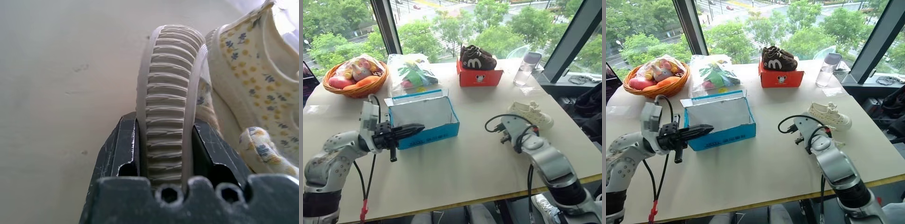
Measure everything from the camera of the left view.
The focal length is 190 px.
depth reading for the shoes at pixel (x=171, y=106): 0.076 meters
depth reading for the point at (x=170, y=164): 0.073 meters
depth reading for the point at (x=67, y=45): 0.125 meters
